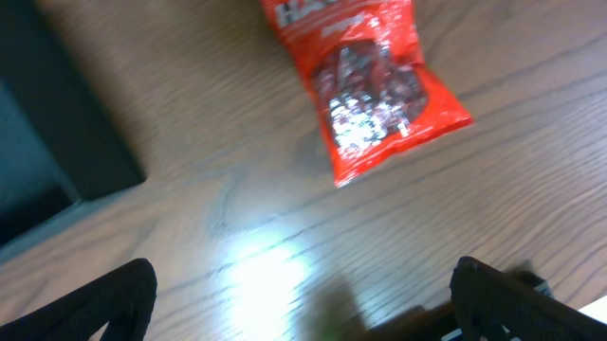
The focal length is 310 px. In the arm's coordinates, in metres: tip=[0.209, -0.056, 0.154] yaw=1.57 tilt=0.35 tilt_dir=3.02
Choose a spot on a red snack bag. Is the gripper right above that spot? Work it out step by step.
Red snack bag: pixel (389, 108)
Spot straight below the gripper: (293, 193)
Offset right in the picture: about 0.070 m
Offset up in the picture: about 0.068 m
Picture right, in the arm's axes = (cos(yaw), sin(yaw)) = (cos(1.57), sin(1.57)) = (0.001, 1.000)
Picture up, in the arm's axes = (-sin(yaw), cos(yaw)) = (-1.000, 0.001)
Move = offset right * picture right + offset up * picture up = 0.070 * (0.001, 1.000) + 0.068 * (-1.000, 0.001) = (-0.068, 0.070) m
New position = tip + move = (0.209, -0.056) + (-0.068, 0.070) = (0.141, 0.014) m
Length of the move = sqrt((-0.068)^2 + 0.070^2) = 0.098 m
Lined up (within 0.02 m)? 0.098 >= 0.02, so no
